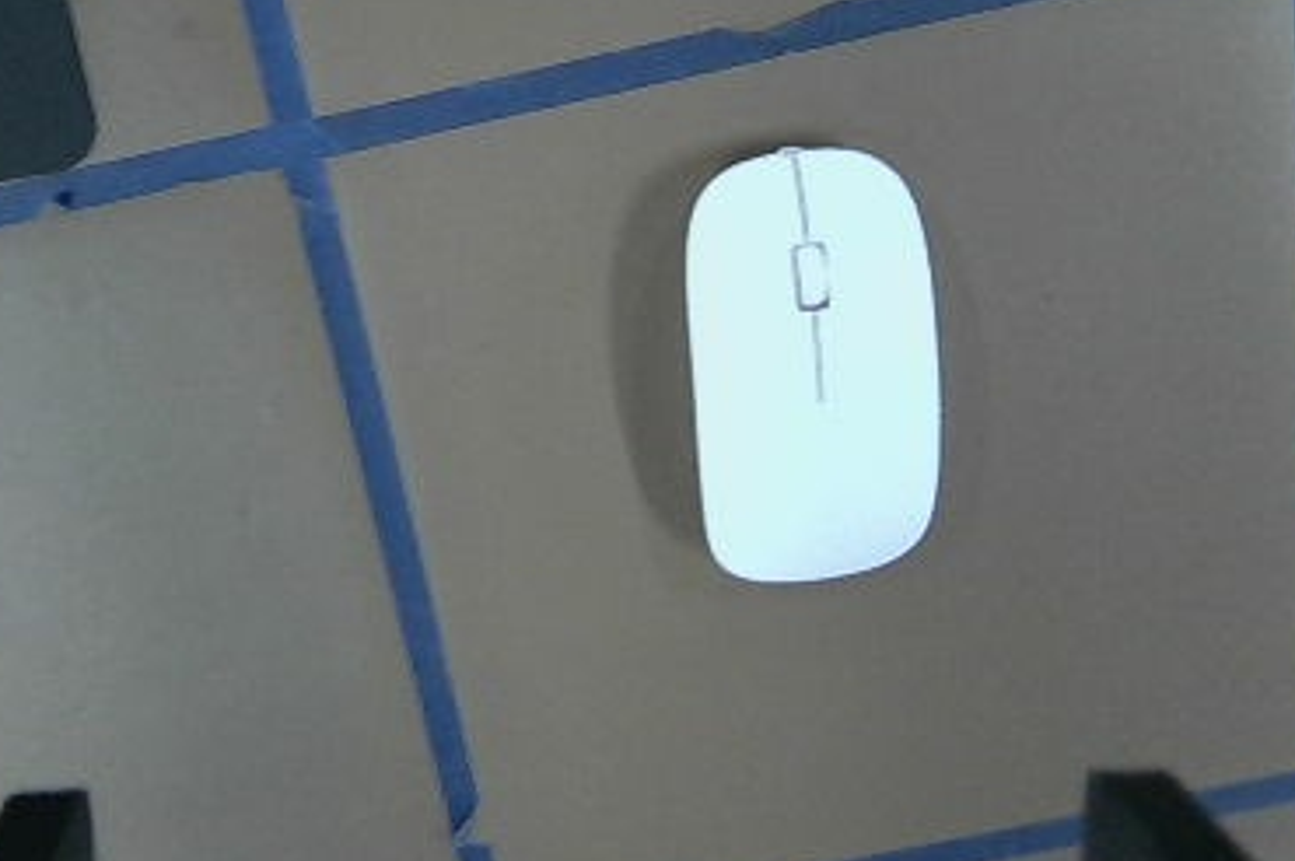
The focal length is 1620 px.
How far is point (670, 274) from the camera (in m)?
0.40
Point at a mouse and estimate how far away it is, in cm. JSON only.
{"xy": [806, 239], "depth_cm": 38.3}
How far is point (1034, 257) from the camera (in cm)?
39.9
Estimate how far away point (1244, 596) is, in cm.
43.0
